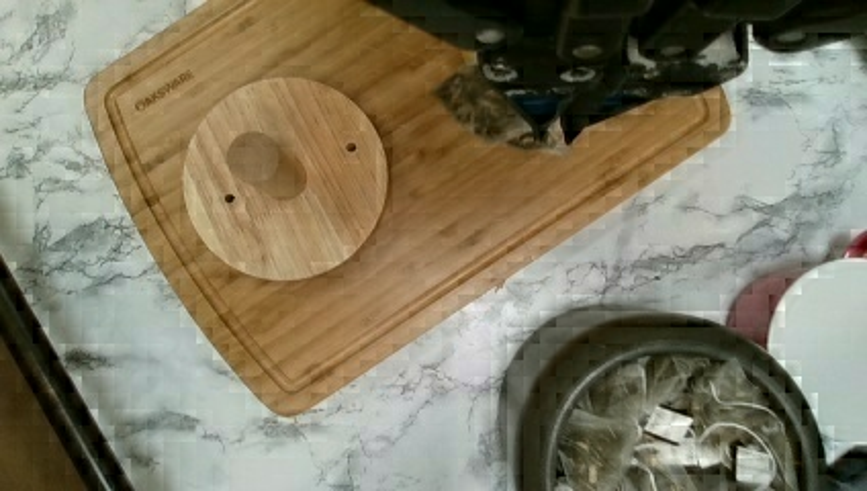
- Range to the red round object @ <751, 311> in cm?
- 42.9 cm
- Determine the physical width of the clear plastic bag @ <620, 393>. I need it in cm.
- 2.8 cm
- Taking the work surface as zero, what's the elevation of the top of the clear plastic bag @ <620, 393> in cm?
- 14.8 cm
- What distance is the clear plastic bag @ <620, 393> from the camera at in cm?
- 32.3 cm
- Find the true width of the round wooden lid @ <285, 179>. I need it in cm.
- 14.1 cm
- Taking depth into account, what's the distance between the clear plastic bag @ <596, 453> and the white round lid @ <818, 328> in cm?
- 17.5 cm
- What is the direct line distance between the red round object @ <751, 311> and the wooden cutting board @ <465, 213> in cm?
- 20.7 cm
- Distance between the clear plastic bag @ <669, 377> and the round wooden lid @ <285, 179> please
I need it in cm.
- 25.0 cm
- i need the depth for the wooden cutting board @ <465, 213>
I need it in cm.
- 46.0 cm
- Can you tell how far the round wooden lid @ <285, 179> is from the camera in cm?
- 39.4 cm
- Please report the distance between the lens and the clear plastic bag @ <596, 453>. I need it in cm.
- 32.2 cm
